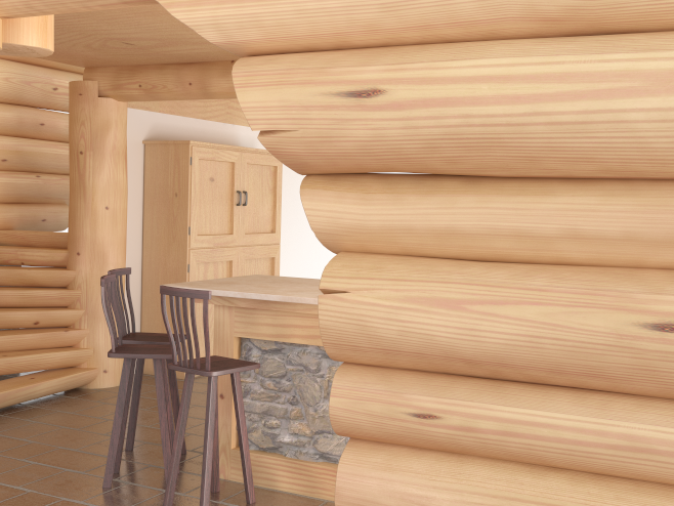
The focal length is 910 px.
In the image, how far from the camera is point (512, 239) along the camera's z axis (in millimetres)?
3409

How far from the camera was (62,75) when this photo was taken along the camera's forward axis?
32.3 feet

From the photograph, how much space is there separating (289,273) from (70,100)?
4337 mm

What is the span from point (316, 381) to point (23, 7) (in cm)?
274

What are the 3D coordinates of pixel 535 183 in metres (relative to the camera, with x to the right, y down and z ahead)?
(0.75, -0.26, 3.42)

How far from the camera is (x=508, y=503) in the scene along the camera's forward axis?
10.9 ft

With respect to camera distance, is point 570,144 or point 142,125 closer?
point 570,144

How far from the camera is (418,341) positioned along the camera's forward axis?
3460mm

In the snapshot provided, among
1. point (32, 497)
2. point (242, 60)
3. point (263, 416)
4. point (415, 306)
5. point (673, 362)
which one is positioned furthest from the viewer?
point (263, 416)

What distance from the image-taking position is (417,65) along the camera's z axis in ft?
11.3

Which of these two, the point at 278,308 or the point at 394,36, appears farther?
the point at 278,308

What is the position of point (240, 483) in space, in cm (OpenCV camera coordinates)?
(-62, 149, 588)

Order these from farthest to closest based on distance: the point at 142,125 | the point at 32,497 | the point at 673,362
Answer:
the point at 142,125, the point at 32,497, the point at 673,362

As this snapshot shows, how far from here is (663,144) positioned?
3.04m

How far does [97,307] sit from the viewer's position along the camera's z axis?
8643 mm

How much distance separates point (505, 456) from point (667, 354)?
726mm

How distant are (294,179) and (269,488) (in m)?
6.76

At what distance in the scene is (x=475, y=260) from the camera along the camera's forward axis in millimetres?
3559

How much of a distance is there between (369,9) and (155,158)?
6022 mm

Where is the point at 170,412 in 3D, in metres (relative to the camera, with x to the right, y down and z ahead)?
(-1.10, 1.05, 5.99)

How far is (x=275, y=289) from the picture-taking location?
19.4ft

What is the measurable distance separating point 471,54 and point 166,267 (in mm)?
6353

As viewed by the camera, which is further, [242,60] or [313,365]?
[313,365]
